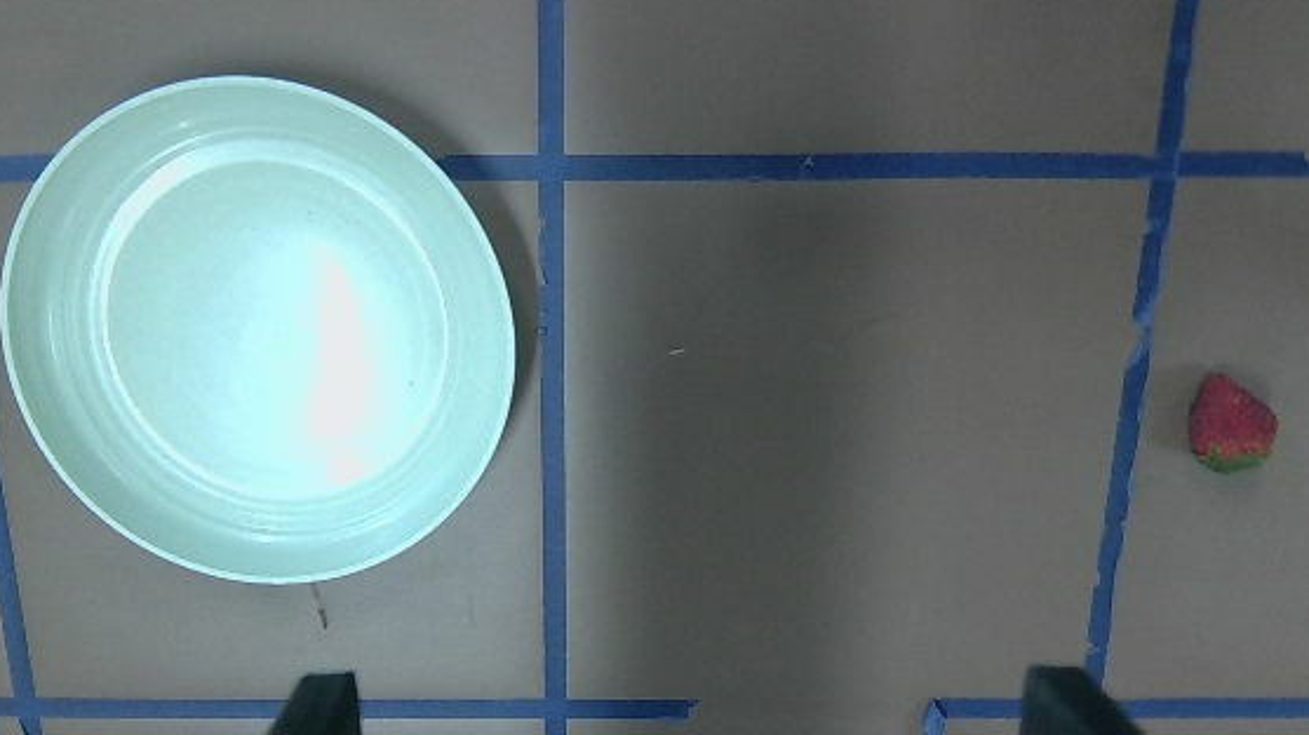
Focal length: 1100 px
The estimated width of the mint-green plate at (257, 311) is 19.4 centimeters.
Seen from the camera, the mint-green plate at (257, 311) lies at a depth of 43.8 centimeters.
